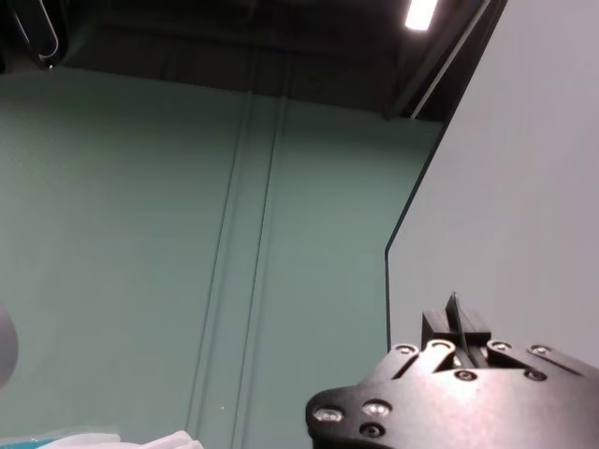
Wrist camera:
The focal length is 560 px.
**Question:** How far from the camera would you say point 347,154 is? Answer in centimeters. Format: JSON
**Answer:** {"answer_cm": 213.4}

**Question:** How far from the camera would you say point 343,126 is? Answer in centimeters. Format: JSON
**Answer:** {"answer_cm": 221.2}

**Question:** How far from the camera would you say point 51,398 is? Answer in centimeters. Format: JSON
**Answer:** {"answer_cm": 151.4}

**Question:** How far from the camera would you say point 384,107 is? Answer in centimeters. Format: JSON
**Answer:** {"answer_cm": 230.3}

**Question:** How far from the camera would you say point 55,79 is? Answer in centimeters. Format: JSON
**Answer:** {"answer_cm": 216.6}

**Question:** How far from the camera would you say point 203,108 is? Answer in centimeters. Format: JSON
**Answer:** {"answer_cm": 217.3}

